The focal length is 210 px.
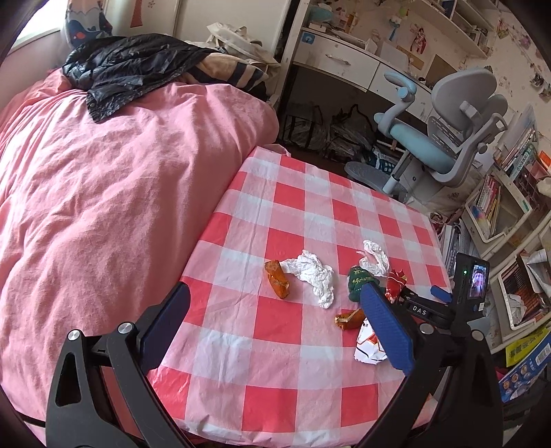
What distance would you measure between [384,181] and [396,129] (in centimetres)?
42.8

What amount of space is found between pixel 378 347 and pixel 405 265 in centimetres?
21.3

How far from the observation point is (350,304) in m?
0.263

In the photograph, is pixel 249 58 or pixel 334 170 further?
pixel 334 170

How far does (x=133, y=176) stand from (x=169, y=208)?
0.071 metres

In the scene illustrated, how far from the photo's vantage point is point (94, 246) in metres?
0.163

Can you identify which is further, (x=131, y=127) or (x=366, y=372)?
(x=131, y=127)

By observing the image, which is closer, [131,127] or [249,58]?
[131,127]

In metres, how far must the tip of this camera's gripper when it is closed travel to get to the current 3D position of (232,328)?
0.117

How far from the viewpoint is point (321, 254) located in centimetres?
30.7

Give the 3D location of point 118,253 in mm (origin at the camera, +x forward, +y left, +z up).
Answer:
(180, 164, -31)

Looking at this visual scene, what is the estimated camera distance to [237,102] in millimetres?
468

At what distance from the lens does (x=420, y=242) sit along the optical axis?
0.395 meters

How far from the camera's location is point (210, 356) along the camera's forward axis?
0.177 metres

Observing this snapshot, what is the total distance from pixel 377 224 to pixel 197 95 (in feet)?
1.629

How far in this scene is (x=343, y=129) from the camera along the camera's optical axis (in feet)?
4.299

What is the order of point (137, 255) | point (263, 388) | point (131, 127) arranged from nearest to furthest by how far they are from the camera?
point (263, 388) → point (137, 255) → point (131, 127)

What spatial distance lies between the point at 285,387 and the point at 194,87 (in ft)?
1.996

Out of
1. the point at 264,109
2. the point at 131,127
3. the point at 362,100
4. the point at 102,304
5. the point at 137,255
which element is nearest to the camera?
the point at 102,304

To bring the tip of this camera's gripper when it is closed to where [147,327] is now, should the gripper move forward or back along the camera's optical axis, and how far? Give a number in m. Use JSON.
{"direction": "back", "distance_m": 0.063}

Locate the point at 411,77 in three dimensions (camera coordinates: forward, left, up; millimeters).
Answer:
(724, -711, 761)

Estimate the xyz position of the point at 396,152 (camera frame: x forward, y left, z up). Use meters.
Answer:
(1.318, -0.905, 0.526)

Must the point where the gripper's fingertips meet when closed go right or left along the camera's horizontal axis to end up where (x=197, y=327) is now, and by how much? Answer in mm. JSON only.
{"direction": "left", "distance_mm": 80}

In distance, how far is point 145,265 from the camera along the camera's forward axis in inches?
7.71

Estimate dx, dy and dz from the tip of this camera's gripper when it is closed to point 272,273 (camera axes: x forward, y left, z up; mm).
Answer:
(115, 1, -23)

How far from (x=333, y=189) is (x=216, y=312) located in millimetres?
328

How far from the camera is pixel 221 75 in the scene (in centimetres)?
49.6
